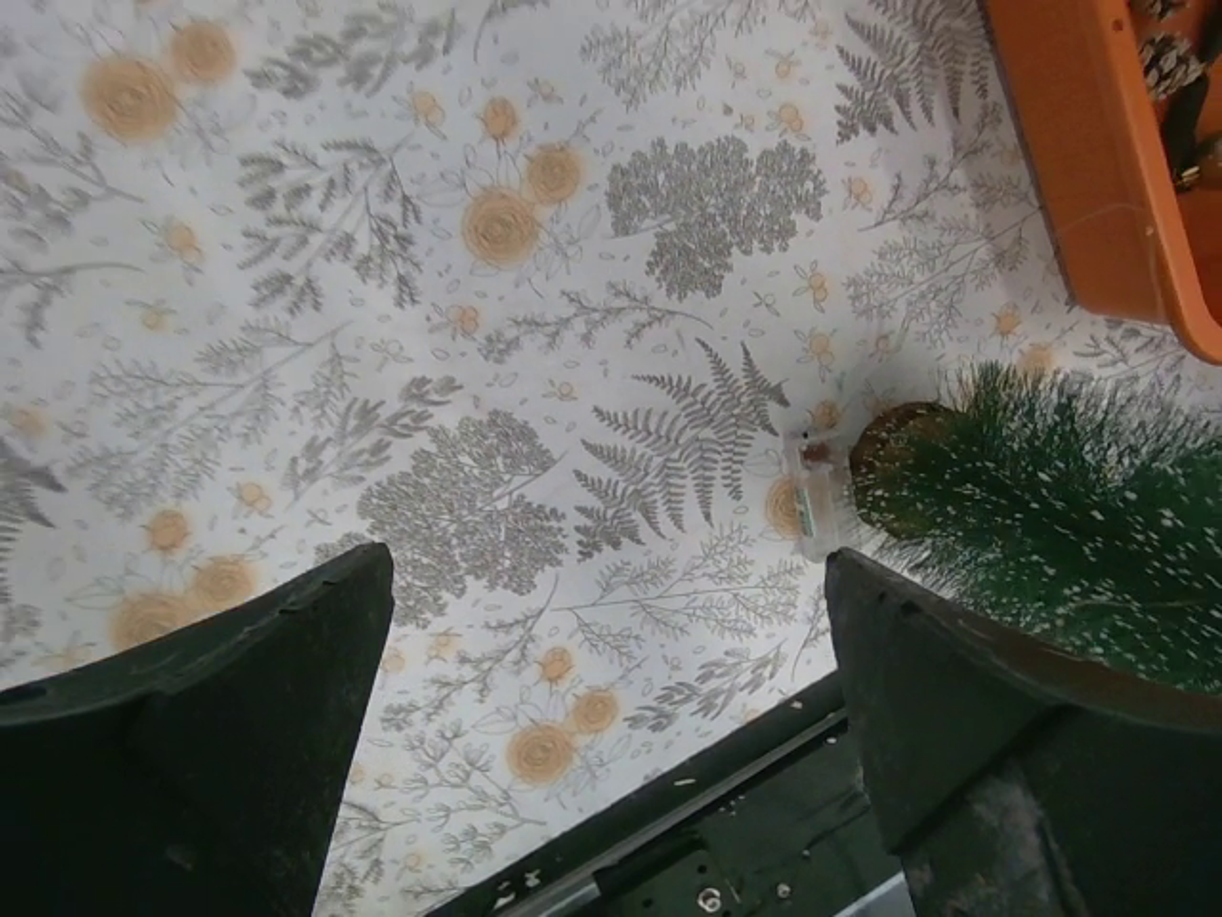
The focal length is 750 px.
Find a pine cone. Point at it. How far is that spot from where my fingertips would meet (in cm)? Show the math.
Where the fingertips would meet: pixel (604, 562), depth: about 14.9 cm
Pine cone: pixel (1169, 62), depth: about 43.0 cm
Forward = object depth - fingertip depth = 43.0 - 14.9 = 28.1 cm
Right of the fingertips: about 32.5 cm
Down from the fingertips: about -25.4 cm
Straight-line distance = sqrt(forward^2 + right^2 + down^2) = sqrt(28.1^2 + 32.5^2 + (-25.4)^2) = 49.9 cm
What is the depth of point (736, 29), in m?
0.410
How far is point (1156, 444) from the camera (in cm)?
25.3
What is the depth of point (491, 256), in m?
0.398
